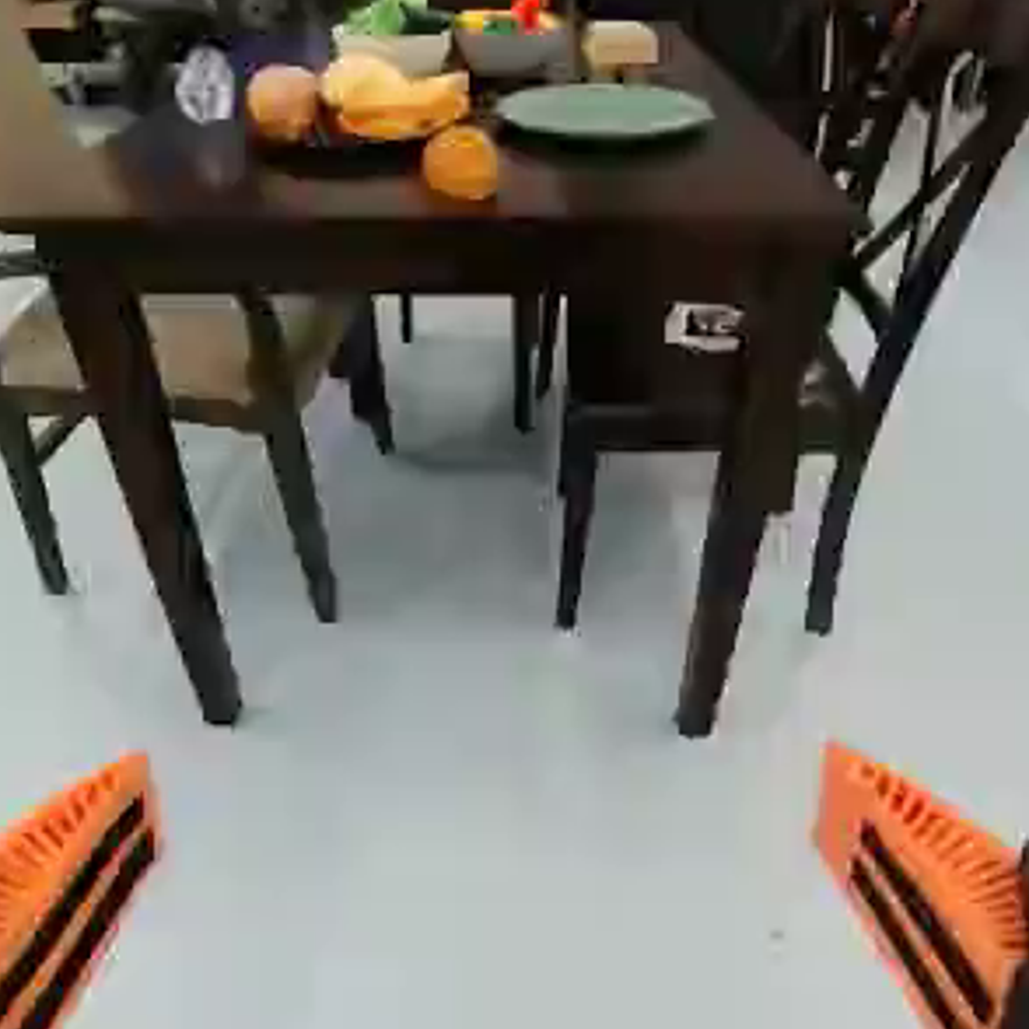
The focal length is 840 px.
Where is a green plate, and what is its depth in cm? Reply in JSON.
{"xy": [610, 110], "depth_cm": 98.6}
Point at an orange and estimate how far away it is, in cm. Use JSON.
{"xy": [460, 162], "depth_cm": 74.7}
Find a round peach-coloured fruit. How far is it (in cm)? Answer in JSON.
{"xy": [278, 103], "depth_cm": 89.1}
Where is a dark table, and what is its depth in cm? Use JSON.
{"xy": [386, 253], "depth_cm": 74.3}
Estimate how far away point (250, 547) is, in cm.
151.0
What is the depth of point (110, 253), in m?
0.747
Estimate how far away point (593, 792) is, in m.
1.114
